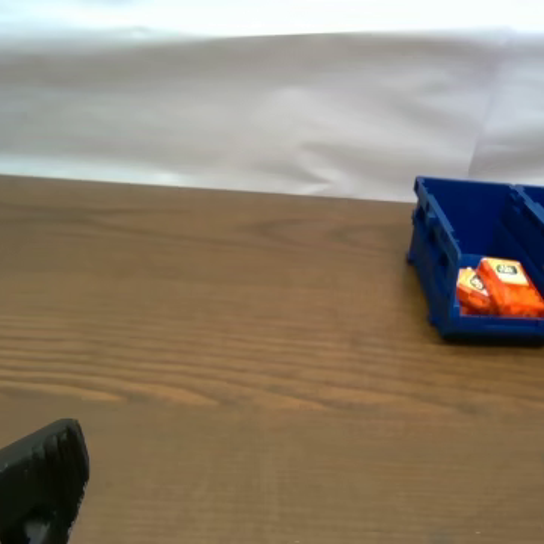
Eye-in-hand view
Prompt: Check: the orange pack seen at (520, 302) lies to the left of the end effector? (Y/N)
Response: N.

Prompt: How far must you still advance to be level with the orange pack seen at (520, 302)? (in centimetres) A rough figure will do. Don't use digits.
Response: Twenty-seven centimetres.

